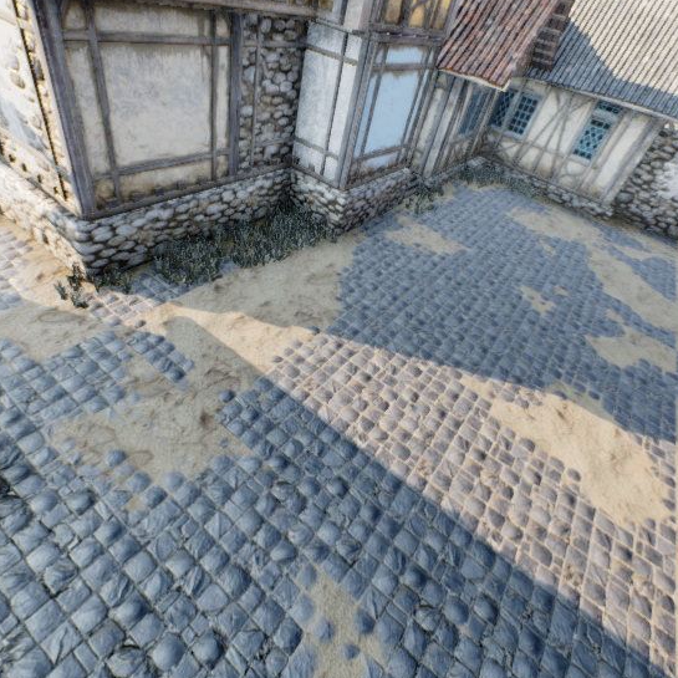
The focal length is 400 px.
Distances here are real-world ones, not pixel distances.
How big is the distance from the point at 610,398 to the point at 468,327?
8.97ft

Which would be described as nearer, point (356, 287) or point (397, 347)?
point (397, 347)

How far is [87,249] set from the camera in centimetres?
626

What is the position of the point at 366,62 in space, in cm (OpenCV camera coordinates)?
(52, -525, 739)

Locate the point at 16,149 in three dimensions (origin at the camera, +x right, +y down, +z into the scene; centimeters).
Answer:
(-541, -318, 650)

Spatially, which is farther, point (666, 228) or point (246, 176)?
point (666, 228)

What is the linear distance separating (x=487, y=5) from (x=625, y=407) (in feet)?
35.1

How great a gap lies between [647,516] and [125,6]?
388 inches

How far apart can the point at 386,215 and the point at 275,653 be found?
9.73 meters

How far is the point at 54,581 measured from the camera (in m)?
3.76

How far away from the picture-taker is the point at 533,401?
682 centimetres

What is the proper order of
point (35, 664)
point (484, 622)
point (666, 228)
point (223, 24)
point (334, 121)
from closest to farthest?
point (35, 664)
point (484, 622)
point (223, 24)
point (334, 121)
point (666, 228)

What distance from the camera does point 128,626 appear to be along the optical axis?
3646 millimetres

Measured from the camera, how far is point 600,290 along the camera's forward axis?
10.3m

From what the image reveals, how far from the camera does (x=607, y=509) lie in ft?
18.3

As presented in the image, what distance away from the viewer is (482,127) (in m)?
14.2

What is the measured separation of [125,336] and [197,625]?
400 centimetres

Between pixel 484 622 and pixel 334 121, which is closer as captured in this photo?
pixel 484 622

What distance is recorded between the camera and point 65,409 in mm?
4972

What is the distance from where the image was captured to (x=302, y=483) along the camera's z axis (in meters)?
4.94

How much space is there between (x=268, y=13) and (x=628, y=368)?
9233 mm

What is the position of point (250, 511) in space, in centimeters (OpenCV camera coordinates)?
(-100, 195, 457)

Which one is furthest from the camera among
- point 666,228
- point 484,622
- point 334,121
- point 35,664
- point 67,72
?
point 666,228
